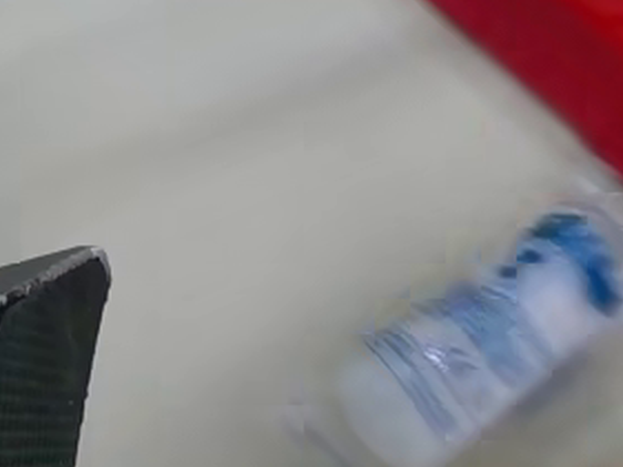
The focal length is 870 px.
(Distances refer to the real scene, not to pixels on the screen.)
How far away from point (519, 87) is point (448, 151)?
0.030 metres

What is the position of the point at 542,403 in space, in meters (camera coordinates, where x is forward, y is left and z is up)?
(0.185, -0.049, -0.036)

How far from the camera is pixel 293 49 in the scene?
24.4cm

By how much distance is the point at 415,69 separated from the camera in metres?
0.238

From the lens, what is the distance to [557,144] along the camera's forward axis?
0.730ft

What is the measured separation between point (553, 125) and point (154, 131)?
0.105m

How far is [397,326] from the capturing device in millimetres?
179

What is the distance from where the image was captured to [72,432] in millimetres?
89

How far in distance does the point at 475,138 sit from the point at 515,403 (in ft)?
0.240

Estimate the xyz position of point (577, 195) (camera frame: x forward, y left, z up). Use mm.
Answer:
(214, -66, 9)

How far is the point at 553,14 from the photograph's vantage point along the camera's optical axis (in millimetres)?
239

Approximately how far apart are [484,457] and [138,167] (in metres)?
0.111

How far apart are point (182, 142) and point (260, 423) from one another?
0.080m

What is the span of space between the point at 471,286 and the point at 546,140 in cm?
6.1

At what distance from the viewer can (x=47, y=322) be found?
82 millimetres

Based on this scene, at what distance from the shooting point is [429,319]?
0.580 feet

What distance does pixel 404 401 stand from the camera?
173mm

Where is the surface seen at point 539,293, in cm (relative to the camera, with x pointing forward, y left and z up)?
(17.7, -4.7, -1.2)
